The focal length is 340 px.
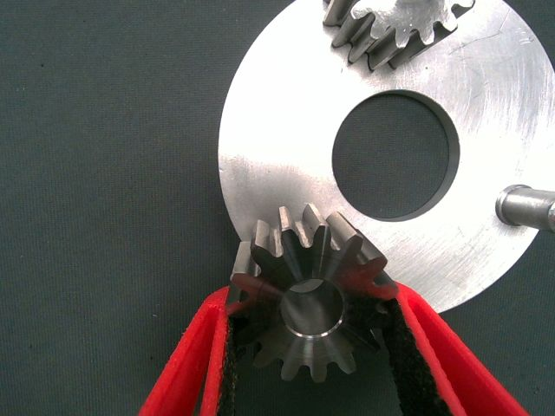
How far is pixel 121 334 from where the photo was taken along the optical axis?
0.461 ft

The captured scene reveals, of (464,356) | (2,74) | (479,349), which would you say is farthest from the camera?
(479,349)

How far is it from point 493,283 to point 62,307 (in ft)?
0.607

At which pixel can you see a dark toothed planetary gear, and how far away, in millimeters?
(310, 303), 89 millimeters

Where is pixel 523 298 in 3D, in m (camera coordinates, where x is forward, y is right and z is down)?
(0.148, 0.109, 0.038)

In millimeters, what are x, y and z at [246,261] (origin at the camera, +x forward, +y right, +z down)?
(85, -9, 12)

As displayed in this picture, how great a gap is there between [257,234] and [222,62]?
73mm

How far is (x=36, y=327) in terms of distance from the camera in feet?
0.452

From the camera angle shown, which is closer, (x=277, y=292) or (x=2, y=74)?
(x=277, y=292)

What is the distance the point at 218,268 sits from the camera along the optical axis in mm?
137

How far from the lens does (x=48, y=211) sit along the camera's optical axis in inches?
5.13

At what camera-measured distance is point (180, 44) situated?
124mm

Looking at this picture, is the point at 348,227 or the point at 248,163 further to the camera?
the point at 248,163

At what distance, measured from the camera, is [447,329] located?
0.244 ft

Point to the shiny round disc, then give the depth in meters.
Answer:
[286,165], 0.128 meters

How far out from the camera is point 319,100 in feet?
0.411

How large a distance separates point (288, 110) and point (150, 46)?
0.186ft

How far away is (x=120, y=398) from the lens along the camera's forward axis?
0.145m
